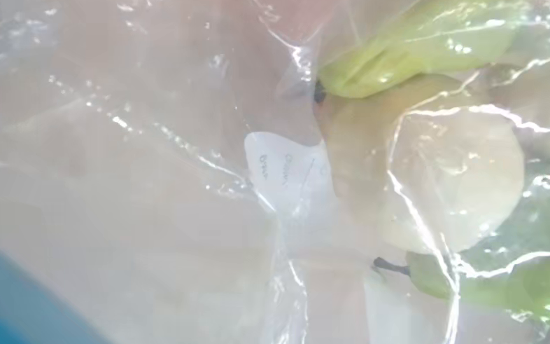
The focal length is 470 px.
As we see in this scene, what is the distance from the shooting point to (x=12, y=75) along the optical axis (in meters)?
0.156

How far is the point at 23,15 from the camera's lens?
157mm

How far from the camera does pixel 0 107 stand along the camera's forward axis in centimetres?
15.4

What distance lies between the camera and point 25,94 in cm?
15.8

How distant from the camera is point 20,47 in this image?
15.7 cm
